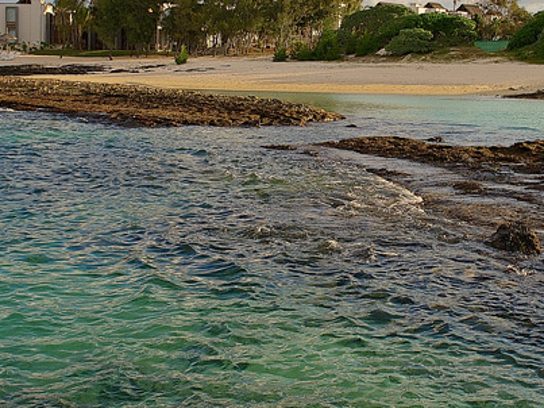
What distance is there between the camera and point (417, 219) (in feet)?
43.9

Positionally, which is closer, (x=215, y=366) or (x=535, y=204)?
(x=215, y=366)

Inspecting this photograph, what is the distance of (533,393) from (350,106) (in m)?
34.0

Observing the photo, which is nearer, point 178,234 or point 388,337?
point 388,337

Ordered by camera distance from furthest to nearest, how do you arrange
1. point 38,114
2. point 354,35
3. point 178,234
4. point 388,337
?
1. point 354,35
2. point 38,114
3. point 178,234
4. point 388,337

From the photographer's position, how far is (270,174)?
1799 cm

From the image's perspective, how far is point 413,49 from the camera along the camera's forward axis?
69624mm

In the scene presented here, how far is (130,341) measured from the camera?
7.70m

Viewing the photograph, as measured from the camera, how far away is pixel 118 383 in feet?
22.0

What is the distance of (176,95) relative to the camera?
133 feet

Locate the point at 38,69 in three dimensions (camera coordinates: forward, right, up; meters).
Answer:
(66.50, -19.04, 11.05)

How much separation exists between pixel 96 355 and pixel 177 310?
148 centimetres

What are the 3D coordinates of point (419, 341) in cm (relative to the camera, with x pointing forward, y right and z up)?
(765, 142, -132)

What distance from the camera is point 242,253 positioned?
11.1m

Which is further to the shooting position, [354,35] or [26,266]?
[354,35]

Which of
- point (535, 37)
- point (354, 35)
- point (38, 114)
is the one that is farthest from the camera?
point (354, 35)

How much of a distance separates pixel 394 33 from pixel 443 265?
214ft

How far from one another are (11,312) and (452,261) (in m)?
5.57

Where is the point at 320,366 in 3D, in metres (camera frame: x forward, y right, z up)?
(7.05, 0.44, -1.43)

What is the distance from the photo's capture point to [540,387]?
6.55m

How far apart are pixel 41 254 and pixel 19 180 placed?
689cm

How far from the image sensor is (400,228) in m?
12.6

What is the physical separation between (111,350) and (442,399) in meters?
3.05
